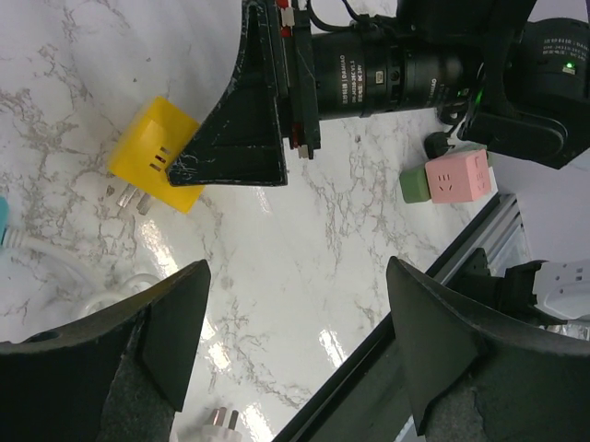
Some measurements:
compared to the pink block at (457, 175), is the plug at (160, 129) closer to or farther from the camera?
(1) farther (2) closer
(2)
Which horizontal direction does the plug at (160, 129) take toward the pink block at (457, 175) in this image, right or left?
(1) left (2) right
(2)
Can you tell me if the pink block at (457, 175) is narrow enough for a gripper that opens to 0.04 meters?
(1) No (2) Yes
(1)
